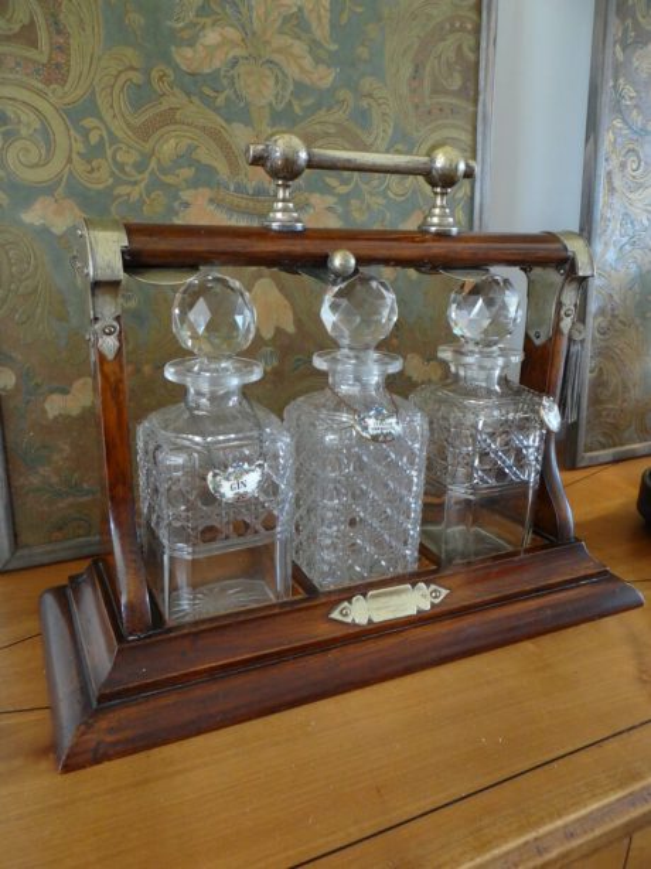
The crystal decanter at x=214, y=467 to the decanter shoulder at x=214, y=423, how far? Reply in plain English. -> I'd say 3.1 centimetres.
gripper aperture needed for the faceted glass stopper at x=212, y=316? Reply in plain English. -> Around 5.4 centimetres across.
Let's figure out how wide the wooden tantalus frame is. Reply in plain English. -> Somewhere near 45.1 centimetres.
